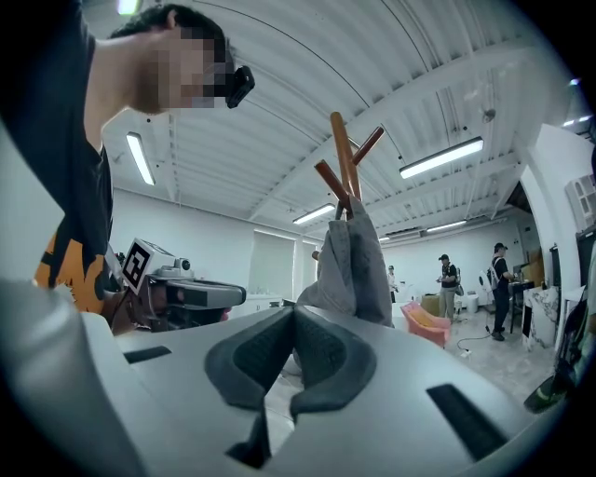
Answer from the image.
The surface at x=399, y=197 or the surface at x=272, y=147: which one is nearer the camera? Answer in JSON.
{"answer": "surface at x=272, y=147"}
How far apart are the surface at x=346, y=236 and the surface at x=229, y=133 in real space, point to point, in m? A rough figure will do. Answer in JSON.
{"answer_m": 2.1}
Work out which of the surface at x=382, y=234 and the surface at x=346, y=236 is closer to the camera. Answer in JSON.
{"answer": "surface at x=346, y=236"}
